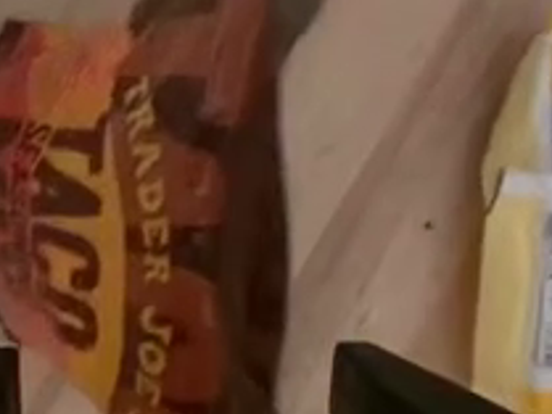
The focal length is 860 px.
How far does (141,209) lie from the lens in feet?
0.348

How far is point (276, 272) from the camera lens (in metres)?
0.094

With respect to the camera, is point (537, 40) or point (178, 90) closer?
point (178, 90)

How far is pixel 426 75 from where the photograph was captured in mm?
252

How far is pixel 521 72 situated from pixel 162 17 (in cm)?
16.4

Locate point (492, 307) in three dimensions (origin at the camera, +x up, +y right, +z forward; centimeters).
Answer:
(-2.8, 5.8, 25.5)

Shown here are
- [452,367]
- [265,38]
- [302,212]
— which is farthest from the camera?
[452,367]

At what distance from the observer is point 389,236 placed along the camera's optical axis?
0.831 feet

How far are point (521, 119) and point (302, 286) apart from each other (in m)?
0.074

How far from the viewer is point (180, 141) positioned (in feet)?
0.327

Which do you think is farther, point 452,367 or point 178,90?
point 452,367

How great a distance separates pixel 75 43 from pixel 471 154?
158 mm

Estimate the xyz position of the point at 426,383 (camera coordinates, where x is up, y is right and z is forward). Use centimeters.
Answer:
(-1.9, 1.5, 9.6)

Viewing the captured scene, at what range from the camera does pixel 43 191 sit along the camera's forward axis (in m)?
0.125

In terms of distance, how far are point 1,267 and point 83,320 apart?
0.105ft

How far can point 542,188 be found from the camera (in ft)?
0.815

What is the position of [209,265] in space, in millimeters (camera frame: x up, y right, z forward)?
(-7, -8, 98)

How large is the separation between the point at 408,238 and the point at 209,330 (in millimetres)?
164

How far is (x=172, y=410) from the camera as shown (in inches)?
4.21

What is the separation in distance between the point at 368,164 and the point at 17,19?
10.6cm

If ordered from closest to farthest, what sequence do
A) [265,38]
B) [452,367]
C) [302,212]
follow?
[265,38] → [302,212] → [452,367]

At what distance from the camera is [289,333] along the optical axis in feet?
0.785
